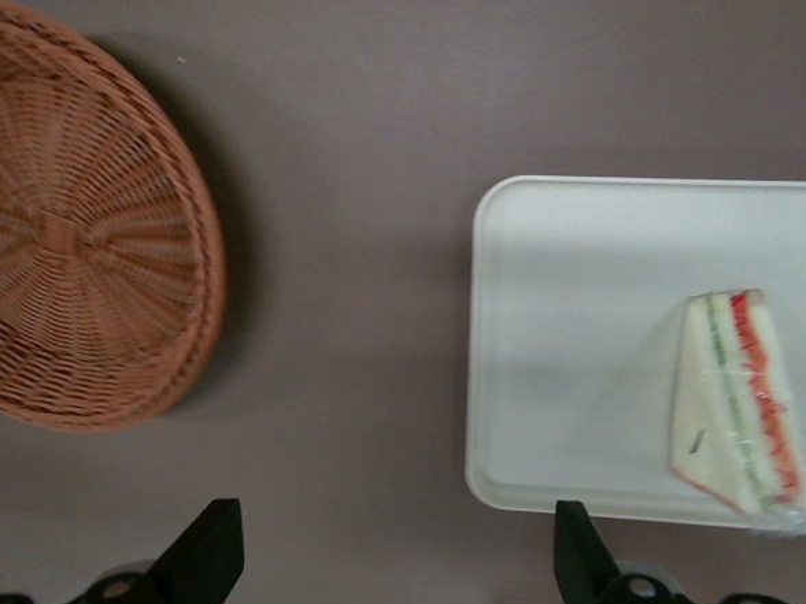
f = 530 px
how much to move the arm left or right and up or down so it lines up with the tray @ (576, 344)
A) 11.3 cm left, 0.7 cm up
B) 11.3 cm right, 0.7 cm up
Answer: B) 11.3 cm right, 0.7 cm up
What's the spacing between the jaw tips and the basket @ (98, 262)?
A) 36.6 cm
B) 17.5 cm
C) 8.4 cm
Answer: A) 36.6 cm
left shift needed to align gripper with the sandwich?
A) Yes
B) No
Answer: B) No
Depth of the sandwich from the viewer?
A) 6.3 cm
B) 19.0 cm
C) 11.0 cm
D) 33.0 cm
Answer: D) 33.0 cm
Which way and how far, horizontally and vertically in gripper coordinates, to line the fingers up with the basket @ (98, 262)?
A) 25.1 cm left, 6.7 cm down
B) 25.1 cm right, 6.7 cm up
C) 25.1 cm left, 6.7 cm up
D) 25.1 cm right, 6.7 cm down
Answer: C) 25.1 cm left, 6.7 cm up
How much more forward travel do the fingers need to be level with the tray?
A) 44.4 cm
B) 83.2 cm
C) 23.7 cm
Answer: C) 23.7 cm
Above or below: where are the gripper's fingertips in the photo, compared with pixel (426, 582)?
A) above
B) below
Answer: A) above
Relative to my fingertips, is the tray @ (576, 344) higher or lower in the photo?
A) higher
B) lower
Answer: A) higher
